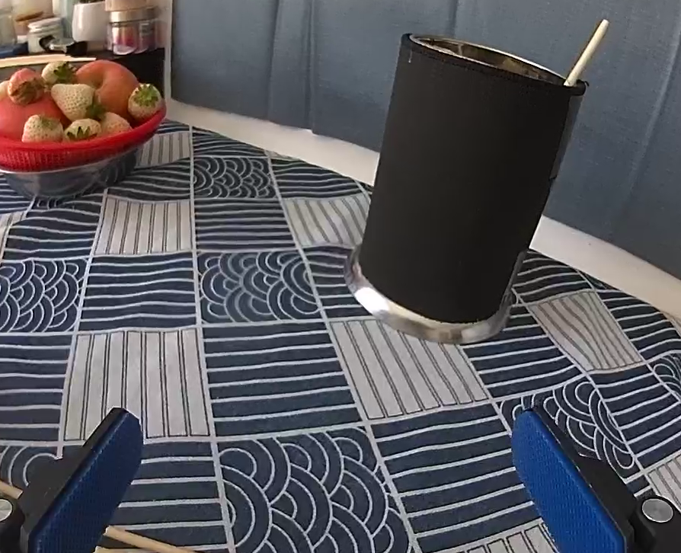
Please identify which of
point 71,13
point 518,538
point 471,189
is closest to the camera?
point 518,538

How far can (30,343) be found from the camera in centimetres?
22.0

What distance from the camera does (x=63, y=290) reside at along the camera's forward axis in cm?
25.9

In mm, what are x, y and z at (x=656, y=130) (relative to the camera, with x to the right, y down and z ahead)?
(278, -128, 329)

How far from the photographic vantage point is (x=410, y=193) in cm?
24.8

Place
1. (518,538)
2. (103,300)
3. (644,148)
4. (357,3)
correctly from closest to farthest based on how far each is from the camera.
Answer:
(518,538) → (103,300) → (644,148) → (357,3)

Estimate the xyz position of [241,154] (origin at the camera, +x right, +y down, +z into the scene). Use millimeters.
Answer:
(-96, -119, 437)

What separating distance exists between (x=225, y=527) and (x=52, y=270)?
0.210 m

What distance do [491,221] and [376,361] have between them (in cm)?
9.9

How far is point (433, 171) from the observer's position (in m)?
0.232

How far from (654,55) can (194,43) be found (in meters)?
0.523

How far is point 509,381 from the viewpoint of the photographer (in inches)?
10.11

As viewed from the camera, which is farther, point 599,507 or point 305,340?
point 305,340

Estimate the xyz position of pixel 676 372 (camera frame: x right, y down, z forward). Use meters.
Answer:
(0.250, 0.070, 0.276)

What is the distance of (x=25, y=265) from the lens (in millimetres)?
270

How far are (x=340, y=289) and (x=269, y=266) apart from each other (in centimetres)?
5.0

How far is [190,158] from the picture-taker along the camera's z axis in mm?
415

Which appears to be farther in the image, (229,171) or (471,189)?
(229,171)

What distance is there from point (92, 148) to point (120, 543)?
0.877 ft

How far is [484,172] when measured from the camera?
0.221m

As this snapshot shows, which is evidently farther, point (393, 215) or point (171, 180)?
point (171, 180)

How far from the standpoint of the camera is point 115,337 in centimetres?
23.7

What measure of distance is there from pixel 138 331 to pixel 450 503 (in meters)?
0.186
